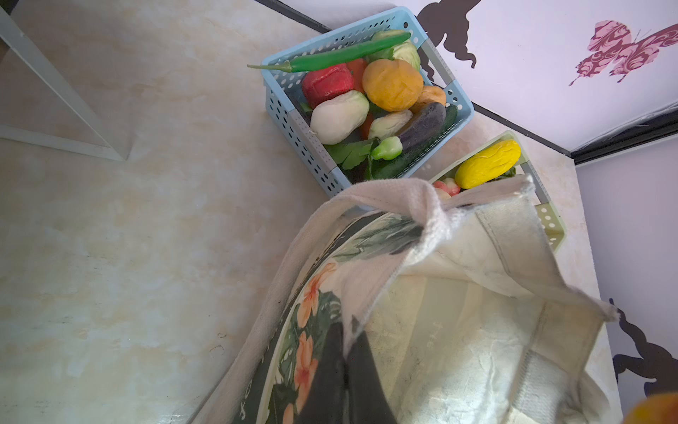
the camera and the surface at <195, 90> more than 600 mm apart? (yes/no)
no
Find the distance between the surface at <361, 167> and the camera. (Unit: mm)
315 mm
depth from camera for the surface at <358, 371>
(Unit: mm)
66 mm
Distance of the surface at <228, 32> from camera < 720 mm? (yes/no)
yes
